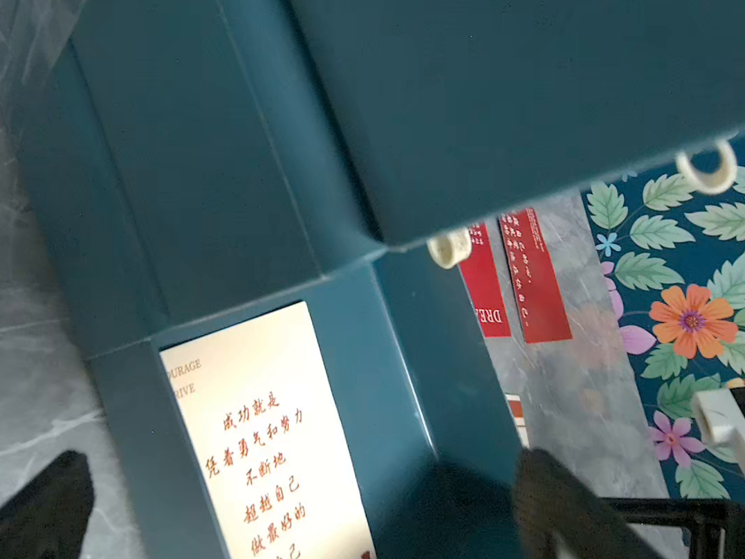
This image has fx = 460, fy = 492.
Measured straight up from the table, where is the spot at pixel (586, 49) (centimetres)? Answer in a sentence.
Measured up from the table, the spot at pixel (586, 49) is at 19.1 cm.

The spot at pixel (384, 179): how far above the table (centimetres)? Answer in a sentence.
Measured up from the table, the spot at pixel (384, 179) is at 15.8 cm.

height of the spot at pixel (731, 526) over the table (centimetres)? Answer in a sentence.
The spot at pixel (731, 526) is 12.3 cm above the table.

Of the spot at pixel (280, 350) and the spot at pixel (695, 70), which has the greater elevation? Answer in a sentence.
Of the spot at pixel (280, 350) and the spot at pixel (695, 70), the spot at pixel (695, 70) is higher.

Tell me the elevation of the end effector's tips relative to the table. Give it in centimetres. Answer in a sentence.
The fingertips are 12.0 cm off the table.

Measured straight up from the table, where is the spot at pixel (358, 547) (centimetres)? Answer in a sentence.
Relative to the table, the height of the spot at pixel (358, 547) is 0.0 cm.

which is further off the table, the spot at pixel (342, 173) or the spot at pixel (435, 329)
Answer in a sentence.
Of the spot at pixel (342, 173) and the spot at pixel (435, 329), the spot at pixel (342, 173) is higher.

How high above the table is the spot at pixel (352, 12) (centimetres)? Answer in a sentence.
The spot at pixel (352, 12) is 16.4 cm above the table.

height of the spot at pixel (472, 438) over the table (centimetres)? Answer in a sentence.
Measured up from the table, the spot at pixel (472, 438) is at 3.1 cm.

